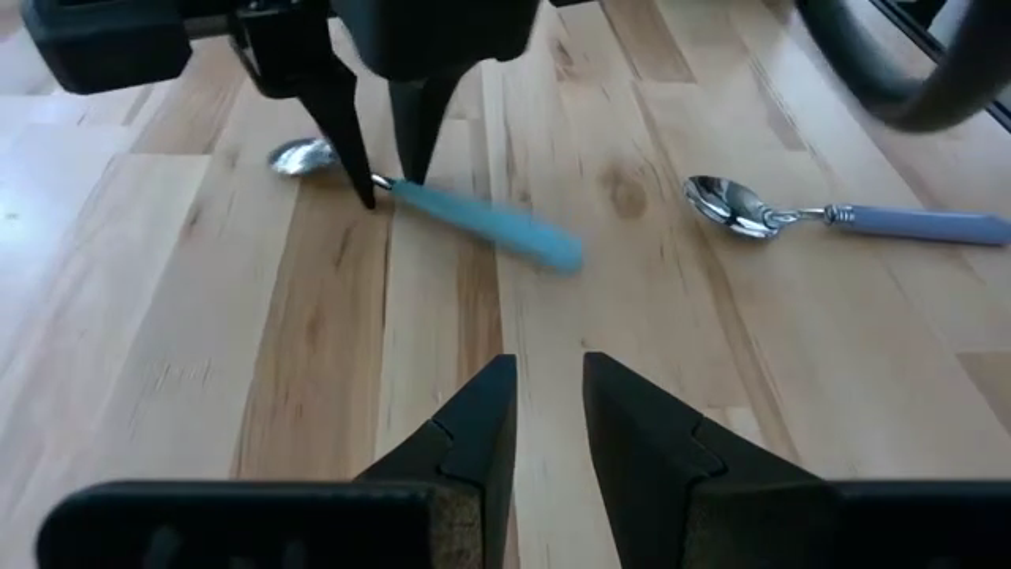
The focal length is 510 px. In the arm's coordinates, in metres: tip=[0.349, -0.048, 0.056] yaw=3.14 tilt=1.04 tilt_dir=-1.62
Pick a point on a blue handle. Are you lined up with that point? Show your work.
Blue handle: at (492, 226)
Going straight down, the gripper lands at: (526, 485)
Gap right in the image ≈ -0.013 m
Gap up in the image ≈ 0.107 m
Image right, in the arm's axes = (cos(yaw), sin(yaw)) = (cos(3.14), sin(3.14)) = (-1.000, 0.002)
Image up, in the arm's axes = (-sin(yaw), cos(yaw)) = (-0.002, -1.000)
Move = gap right * image right + gap up * image up = -0.013 * (-1.000, 0.002) + 0.107 * (-0.002, -1.000) = (0.013, -0.107) m
Goal = tip + move = (0.349, -0.048) + (0.013, -0.107) = (0.362, -0.155) m
Length of the move = sqrt(0.013^2 + (-0.107)^2) = 0.108 m
Lined up (within 0.02 m)? 0.108 >= 0.02, so no
